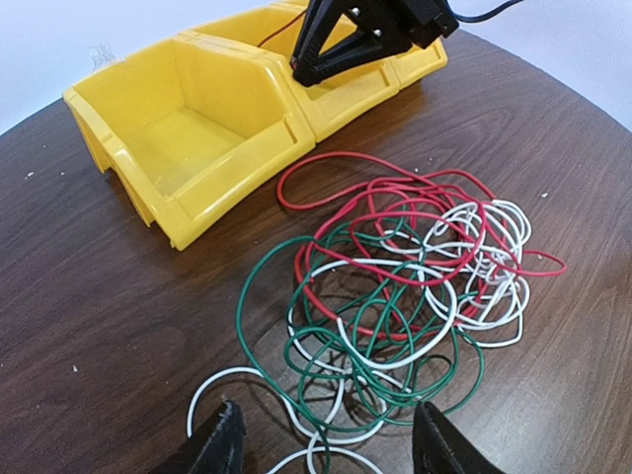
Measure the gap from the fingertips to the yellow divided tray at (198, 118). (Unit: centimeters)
Approximately 28.4 centimeters
